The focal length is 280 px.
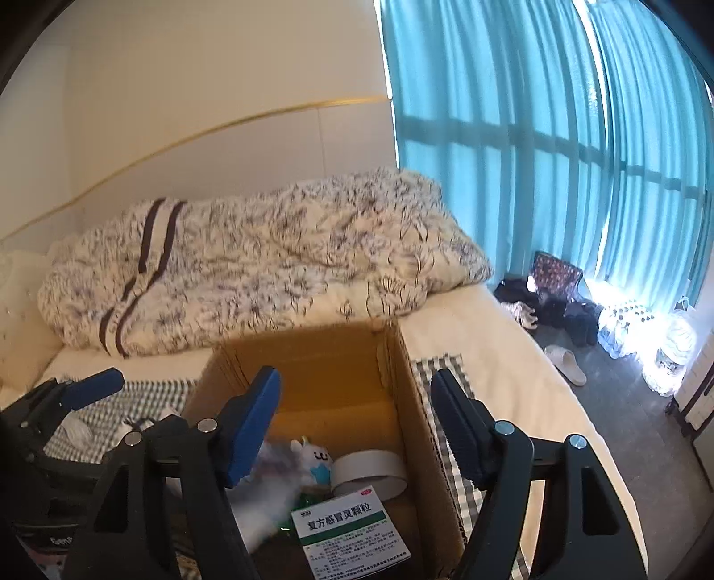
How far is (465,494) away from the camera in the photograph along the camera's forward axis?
9.48 inches

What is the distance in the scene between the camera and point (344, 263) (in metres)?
0.607

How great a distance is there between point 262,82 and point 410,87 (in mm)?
689

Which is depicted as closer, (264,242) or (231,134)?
(264,242)

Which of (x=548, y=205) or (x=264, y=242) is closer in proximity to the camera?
(x=264, y=242)

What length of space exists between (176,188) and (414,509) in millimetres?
1504

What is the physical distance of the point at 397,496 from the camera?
0.831ft

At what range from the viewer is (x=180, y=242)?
85.2 centimetres

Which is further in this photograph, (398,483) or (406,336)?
(406,336)

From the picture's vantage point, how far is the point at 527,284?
1611 millimetres

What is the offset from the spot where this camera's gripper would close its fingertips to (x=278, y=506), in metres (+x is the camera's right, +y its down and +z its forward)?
(-0.071, 0.149, 0.059)

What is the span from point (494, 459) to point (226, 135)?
1392 millimetres

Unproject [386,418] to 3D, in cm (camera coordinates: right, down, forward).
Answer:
(4.1, 16.4, 35.5)

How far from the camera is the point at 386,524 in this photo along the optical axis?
0.529ft

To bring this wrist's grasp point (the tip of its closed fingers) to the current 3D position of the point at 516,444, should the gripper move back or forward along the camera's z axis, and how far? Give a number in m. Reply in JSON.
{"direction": "back", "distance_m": 0.070}

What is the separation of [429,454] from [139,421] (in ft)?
1.485

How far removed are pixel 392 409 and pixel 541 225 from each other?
5.513 ft

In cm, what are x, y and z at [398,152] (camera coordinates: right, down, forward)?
(19.7, -69.3, 116.1)

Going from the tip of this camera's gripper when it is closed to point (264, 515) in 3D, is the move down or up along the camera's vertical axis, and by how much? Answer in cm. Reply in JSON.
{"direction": "down", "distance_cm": 15.3}

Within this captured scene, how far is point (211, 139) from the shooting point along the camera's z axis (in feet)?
3.279

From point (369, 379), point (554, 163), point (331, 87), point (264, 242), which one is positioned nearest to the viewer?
point (369, 379)

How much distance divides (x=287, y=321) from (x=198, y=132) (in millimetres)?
1130

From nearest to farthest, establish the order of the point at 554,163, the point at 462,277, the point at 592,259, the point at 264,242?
the point at 462,277 < the point at 264,242 < the point at 554,163 < the point at 592,259

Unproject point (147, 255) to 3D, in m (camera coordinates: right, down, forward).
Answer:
(-0.736, -0.154, 0.759)

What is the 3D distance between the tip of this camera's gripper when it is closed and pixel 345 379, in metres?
0.236

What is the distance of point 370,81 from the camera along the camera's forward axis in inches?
36.96

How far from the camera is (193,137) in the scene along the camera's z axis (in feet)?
3.220
